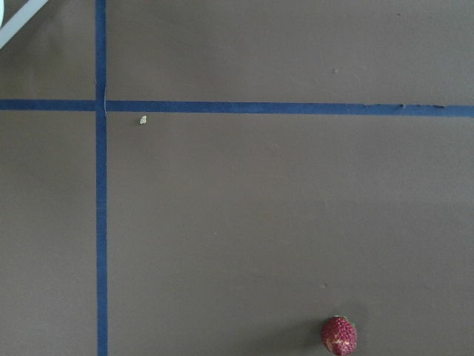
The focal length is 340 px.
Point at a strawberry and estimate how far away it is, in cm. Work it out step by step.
Pixel: (338, 331)
Edge pixels: (321, 335), (357, 335)
Apparent size = 357 - 321 = 36 px
True size: about 3.0 cm
Distance = focal length * true size / apparent size = 340 * 3.0 / 36 = 28.3 cm
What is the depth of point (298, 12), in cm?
29.3
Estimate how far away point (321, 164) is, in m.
0.30
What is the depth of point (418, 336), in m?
0.31
